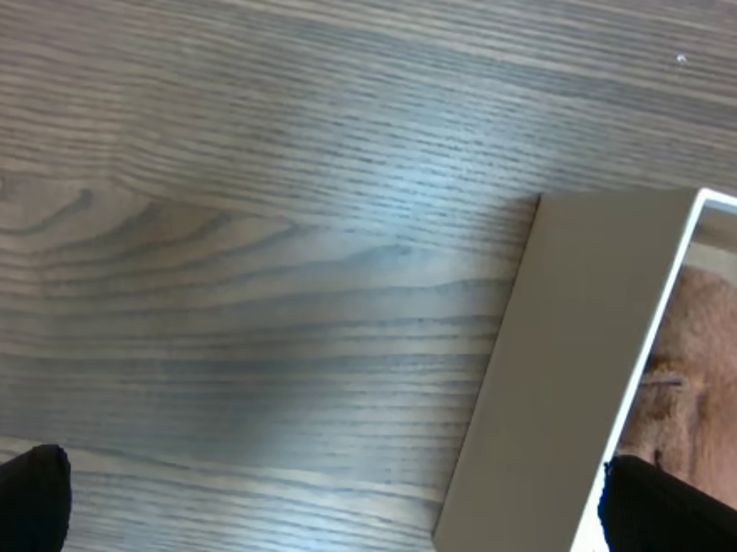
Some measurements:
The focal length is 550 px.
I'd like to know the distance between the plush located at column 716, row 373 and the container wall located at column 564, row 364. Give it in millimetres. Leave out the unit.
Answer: 47
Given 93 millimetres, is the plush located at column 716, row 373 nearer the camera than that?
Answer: No
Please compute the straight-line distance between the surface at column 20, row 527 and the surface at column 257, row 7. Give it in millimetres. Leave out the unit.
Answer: 222
